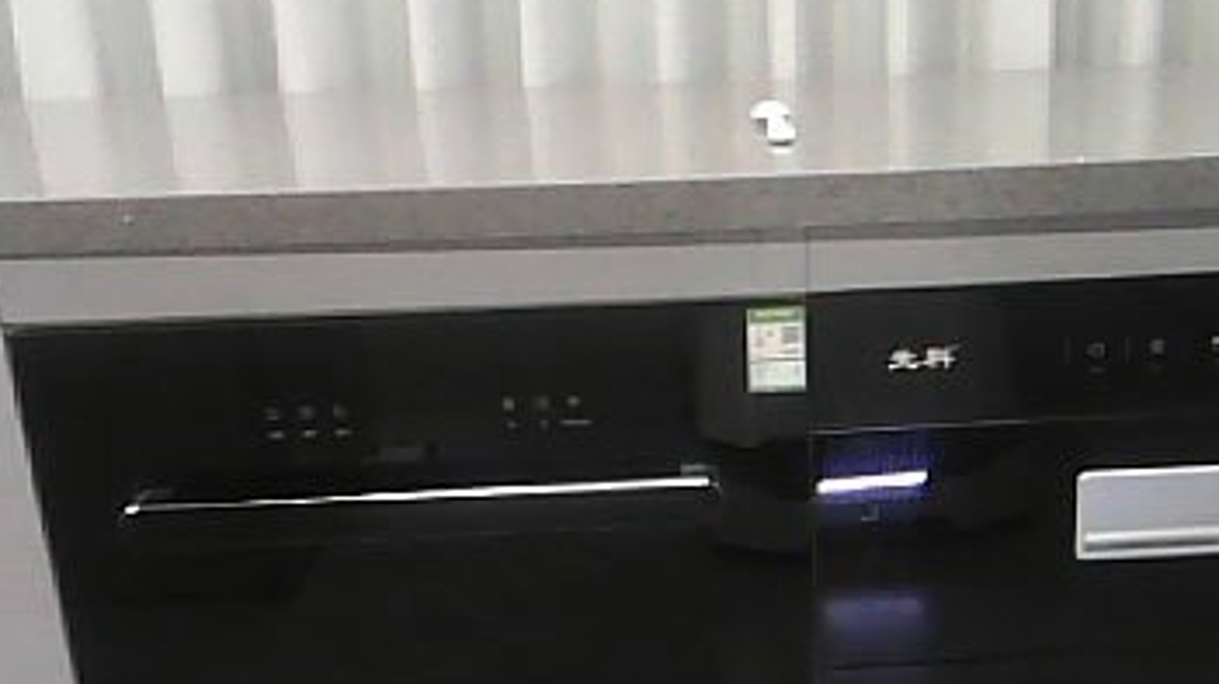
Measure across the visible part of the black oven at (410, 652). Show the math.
True span ≈ 57.3 cm
Edges: (76, 676), (807, 625)
Span in pixels = √((807 − 76)² + (676 − 625)²) = 733 px
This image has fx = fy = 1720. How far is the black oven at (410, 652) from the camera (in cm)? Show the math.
Distance = focal length × true span / span in pixels = 1720 × 57.3 / 733 = 134.5 cm
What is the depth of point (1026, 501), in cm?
135.7
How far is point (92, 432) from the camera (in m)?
1.281
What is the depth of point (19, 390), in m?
1.265
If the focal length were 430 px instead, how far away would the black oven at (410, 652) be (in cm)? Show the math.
Distance = focal length × true span / span in pixels = 430 × 57.3 / 733 = 33.6 cm
